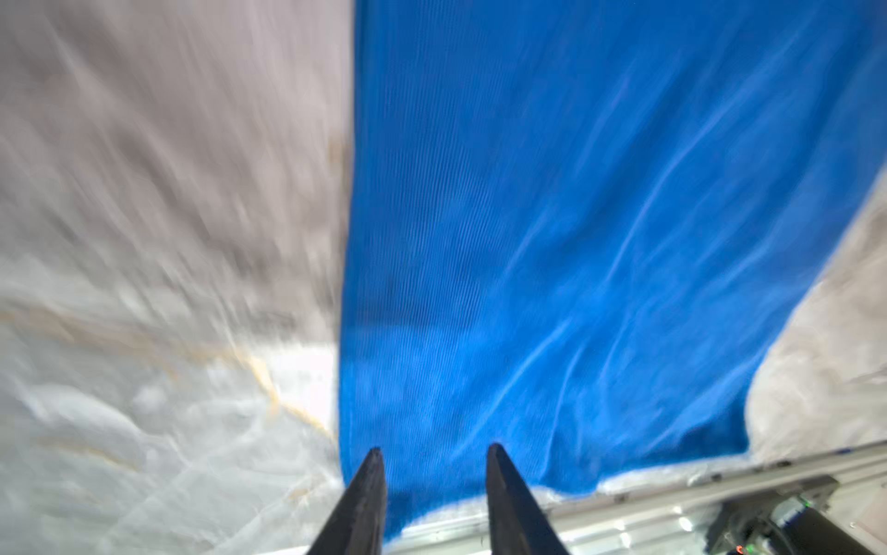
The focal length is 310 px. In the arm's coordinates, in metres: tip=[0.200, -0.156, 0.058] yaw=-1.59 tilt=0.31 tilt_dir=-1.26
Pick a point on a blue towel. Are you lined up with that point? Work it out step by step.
Blue towel: pixel (617, 164)
Spot straight below the gripper: (399, 369)
Offset right in the picture ~ 0.089 m
Offset up in the picture ~ 0.079 m
Picture right, in the arm's axes = (cos(yaw), sin(yaw)) = (cos(-1.59), sin(-1.59)) = (-0.019, -1.000)
Picture up, in the arm's axes = (-sin(yaw), cos(yaw)) = (1.000, -0.019)
Move = offset right * picture right + offset up * picture up = 0.089 * (-0.019, -1.000) + 0.079 * (1.000, -0.019) = (0.077, -0.091) m
Target = tip + move = (0.200, -0.156) + (0.077, -0.091) = (0.277, -0.247) m
Distance to move = sqrt(0.077**2 + (-0.091)**2) = 0.119 m
Lined up (within 0.02 m)? 0.119 >= 0.02, so no
